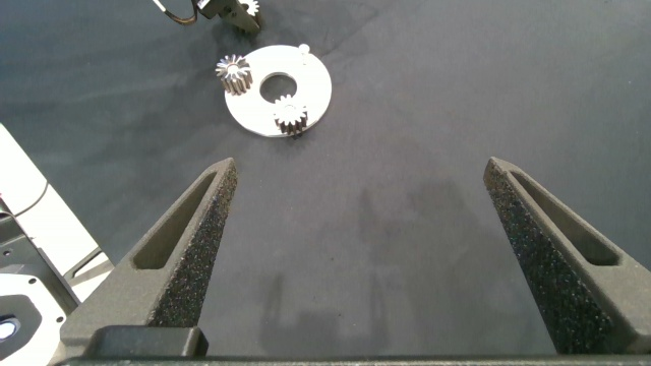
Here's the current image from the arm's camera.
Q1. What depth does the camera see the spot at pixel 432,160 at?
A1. Approx. 15.9 inches

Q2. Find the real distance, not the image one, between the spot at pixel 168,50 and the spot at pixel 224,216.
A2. Approx. 17.5 inches

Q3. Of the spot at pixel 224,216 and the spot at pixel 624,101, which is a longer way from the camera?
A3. The spot at pixel 624,101

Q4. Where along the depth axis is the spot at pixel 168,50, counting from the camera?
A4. Approx. 18.1 inches

